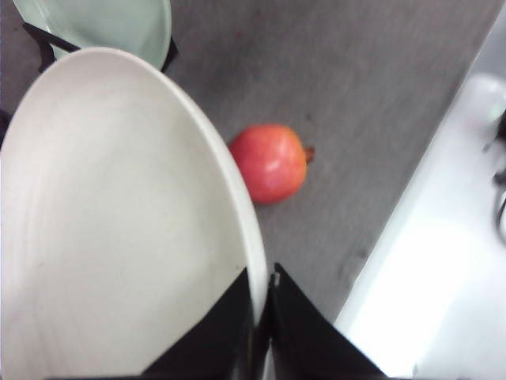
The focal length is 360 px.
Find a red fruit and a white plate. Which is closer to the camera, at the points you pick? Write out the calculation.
Red fruit: pixel (271, 157), depth ≈ 32.4 cm
White plate: pixel (130, 226), depth ≈ 17.5 cm
Comparison: 17.5 < 32.4
Answer: white plate
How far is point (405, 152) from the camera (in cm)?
39.0
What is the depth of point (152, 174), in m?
0.168
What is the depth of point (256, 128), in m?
0.337
